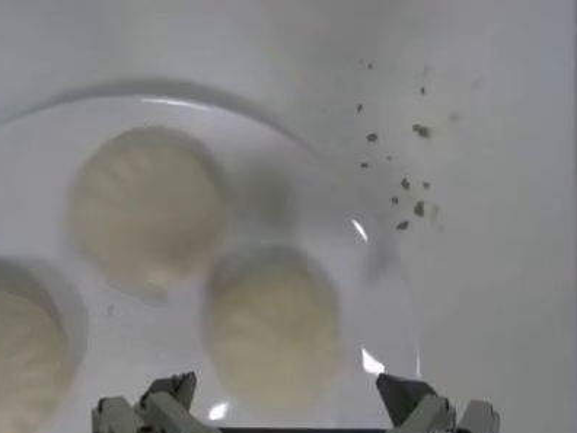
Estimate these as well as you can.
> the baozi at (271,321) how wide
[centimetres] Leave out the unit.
8
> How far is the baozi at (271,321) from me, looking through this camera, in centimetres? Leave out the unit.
29
